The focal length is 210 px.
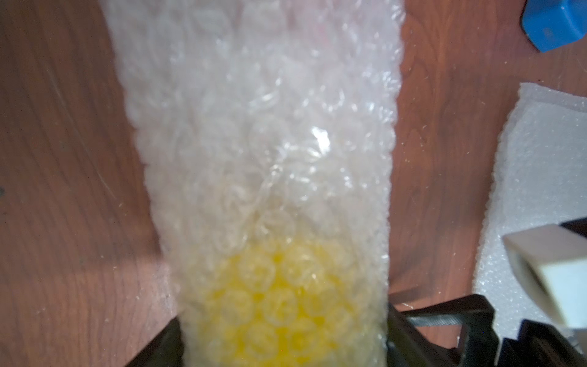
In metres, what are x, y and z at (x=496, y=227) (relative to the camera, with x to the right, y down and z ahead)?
(0.223, 0.041, 0.222)

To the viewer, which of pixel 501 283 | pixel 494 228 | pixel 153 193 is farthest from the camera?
pixel 501 283

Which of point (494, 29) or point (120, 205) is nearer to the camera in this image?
point (120, 205)

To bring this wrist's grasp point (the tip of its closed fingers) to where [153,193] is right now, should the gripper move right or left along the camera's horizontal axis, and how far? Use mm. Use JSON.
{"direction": "left", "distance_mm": 70}

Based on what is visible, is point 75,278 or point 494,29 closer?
point 75,278

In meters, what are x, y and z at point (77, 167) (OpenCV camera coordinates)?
(-0.101, -0.009, 0.097)

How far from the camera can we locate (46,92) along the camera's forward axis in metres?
0.089

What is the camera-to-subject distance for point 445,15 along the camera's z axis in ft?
0.497

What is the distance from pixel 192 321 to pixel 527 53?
319 millimetres

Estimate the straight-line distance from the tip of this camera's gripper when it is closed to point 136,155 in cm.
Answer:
10.2

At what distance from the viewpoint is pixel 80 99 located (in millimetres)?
93

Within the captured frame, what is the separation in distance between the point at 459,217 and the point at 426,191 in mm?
57

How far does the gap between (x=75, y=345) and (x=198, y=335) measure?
0.328 feet

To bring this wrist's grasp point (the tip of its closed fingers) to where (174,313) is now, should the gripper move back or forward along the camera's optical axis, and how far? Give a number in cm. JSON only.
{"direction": "forward", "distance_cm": 3.0}

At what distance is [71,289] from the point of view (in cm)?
10.5

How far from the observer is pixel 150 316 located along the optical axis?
0.396 feet

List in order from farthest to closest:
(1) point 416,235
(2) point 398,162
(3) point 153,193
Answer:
(1) point 416,235
(2) point 398,162
(3) point 153,193

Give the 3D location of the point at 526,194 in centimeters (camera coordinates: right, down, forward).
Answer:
(26.3, 0.8, 22.9)

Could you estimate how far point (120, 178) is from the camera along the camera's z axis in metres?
0.104

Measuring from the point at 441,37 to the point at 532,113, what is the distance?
0.476 ft

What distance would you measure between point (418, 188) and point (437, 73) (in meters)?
0.085

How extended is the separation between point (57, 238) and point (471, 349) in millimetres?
283

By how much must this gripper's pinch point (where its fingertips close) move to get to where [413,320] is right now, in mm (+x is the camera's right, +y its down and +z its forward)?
(105, 57, 81)

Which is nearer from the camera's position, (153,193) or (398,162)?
(153,193)

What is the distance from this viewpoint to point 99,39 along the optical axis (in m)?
0.091

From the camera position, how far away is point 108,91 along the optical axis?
96mm

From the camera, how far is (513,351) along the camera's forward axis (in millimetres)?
151
